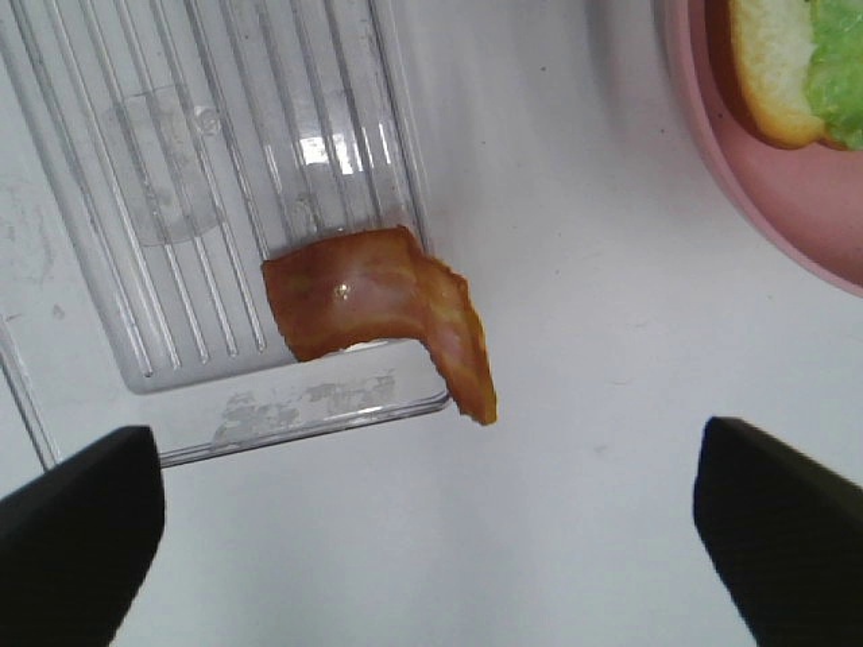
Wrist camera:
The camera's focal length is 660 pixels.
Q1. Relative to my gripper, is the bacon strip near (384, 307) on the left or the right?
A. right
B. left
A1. B.

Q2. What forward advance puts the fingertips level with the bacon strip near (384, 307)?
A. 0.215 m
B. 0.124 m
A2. B.

